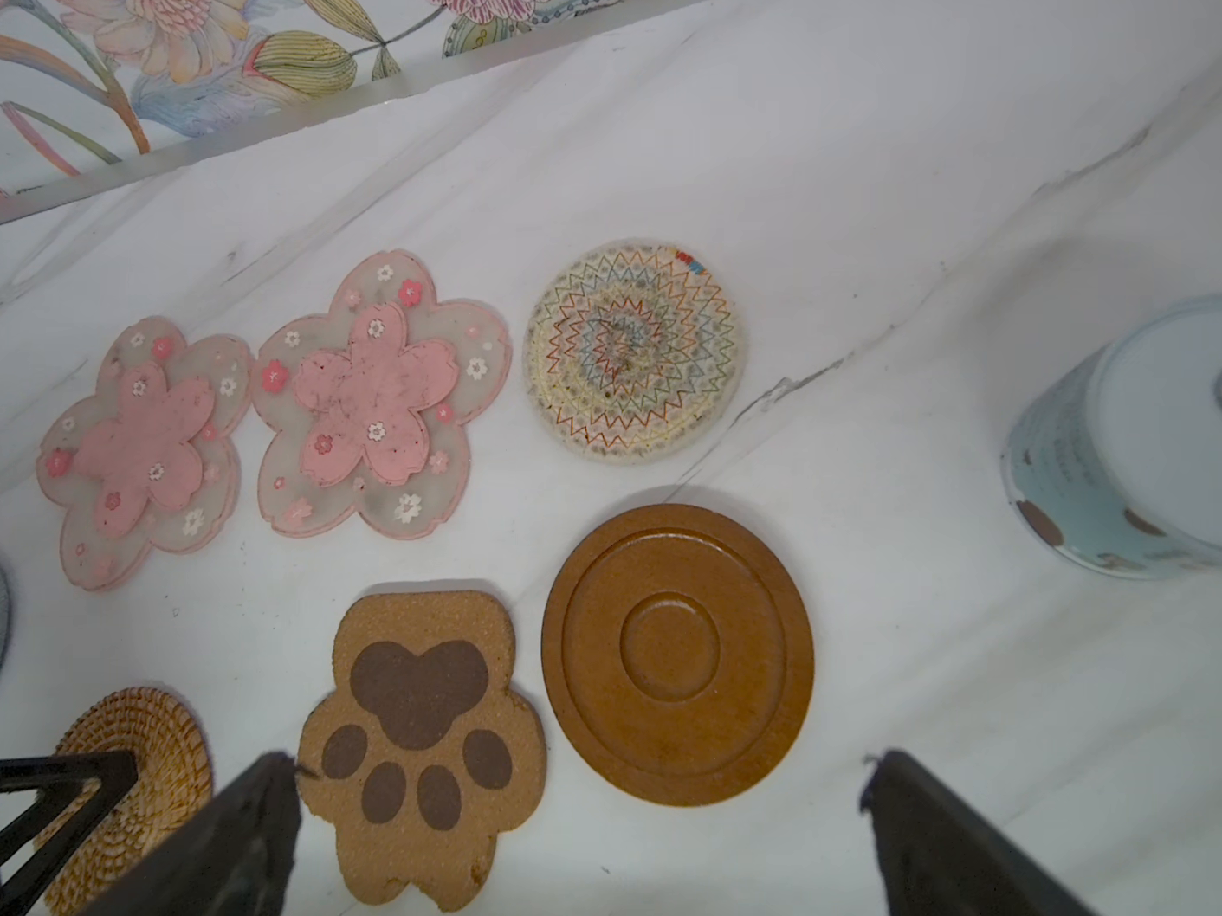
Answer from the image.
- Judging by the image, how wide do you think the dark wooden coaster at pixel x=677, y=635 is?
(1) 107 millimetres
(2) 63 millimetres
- (1)
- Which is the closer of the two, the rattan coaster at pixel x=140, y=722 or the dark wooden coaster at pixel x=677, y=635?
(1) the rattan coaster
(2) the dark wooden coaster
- (2)
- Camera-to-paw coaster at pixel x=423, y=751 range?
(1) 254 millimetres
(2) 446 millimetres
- (1)
